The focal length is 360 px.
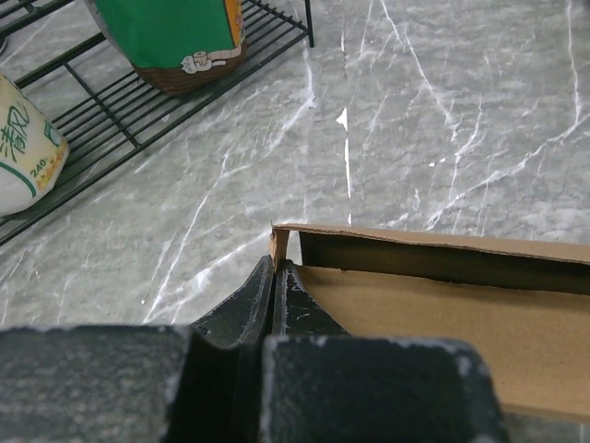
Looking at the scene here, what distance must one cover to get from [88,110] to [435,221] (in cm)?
35.4

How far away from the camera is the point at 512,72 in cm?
33.7

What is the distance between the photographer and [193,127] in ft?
1.148

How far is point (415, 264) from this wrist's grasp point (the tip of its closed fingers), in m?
0.062

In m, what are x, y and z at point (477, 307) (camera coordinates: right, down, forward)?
(0.079, 0.036, 0.153)

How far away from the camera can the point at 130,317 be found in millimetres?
265

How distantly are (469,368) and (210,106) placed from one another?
0.367m

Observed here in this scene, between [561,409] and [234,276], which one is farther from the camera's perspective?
[234,276]

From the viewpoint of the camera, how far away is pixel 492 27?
0.369m

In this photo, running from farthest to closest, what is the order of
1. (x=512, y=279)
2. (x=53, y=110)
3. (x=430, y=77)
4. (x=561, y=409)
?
(x=53, y=110) > (x=430, y=77) > (x=512, y=279) > (x=561, y=409)

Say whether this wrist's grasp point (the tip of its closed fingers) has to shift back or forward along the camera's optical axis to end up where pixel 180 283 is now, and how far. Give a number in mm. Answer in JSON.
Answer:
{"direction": "forward", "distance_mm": 124}

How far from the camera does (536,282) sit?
0.524ft

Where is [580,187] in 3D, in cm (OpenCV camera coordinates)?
(21.9, -2.8, 27.3)

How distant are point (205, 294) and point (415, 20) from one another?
0.358 meters

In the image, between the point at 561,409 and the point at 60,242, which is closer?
the point at 561,409

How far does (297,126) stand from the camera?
33.5 cm

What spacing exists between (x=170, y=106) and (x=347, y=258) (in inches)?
11.14

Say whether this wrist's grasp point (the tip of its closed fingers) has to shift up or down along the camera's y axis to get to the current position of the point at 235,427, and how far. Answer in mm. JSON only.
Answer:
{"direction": "down", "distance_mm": 18}

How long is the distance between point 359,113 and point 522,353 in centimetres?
24.7

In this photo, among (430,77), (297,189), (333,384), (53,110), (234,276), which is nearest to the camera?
(333,384)

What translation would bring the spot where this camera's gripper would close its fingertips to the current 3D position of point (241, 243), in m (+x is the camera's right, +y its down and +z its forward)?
(-0.035, -0.003, 0.135)

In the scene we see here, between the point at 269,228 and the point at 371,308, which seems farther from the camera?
the point at 269,228

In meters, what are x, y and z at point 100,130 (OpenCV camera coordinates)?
(-0.188, -0.091, 0.348)

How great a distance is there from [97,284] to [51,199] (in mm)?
103

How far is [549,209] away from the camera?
26.7 centimetres

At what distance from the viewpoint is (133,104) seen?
369 mm

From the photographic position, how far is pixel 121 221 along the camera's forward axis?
1.010 ft
